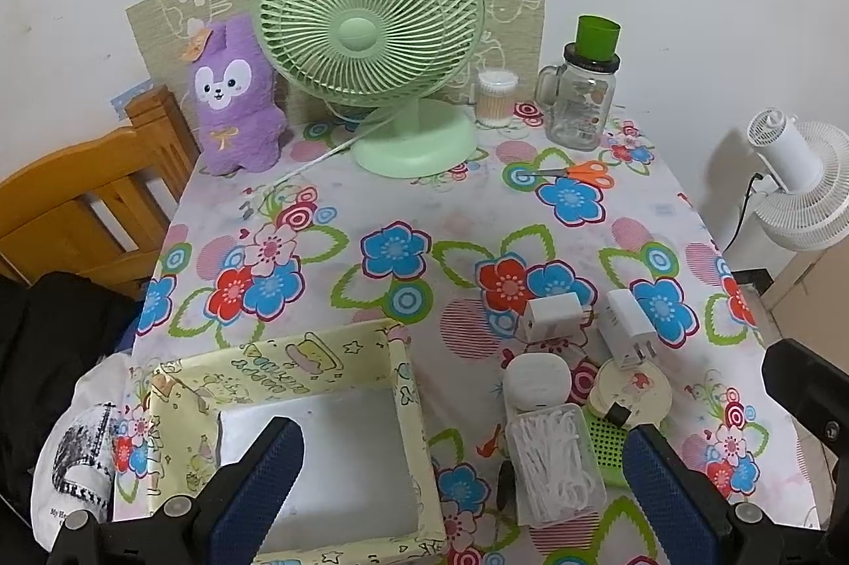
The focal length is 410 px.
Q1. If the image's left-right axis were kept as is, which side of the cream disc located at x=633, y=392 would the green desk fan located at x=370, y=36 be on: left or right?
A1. Left.

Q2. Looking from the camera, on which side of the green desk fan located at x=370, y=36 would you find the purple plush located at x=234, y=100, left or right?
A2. Left.

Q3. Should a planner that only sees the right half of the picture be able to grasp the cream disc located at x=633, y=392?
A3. Yes.

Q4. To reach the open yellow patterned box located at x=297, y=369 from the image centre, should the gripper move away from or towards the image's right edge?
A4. Away from.

